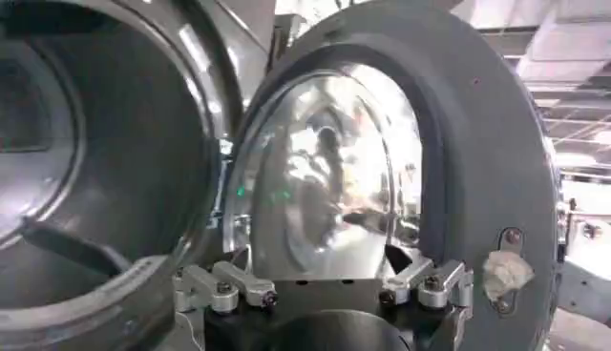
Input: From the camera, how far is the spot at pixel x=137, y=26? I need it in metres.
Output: Around 0.440 m.
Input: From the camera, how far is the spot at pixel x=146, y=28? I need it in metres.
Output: Around 0.451 m.
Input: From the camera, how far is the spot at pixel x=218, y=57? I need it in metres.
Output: Around 0.565 m.
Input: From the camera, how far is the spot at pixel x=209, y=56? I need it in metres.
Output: Around 0.550 m.
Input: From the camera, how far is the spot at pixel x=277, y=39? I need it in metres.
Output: Around 0.768 m.
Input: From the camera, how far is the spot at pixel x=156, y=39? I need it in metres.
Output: Around 0.467 m.
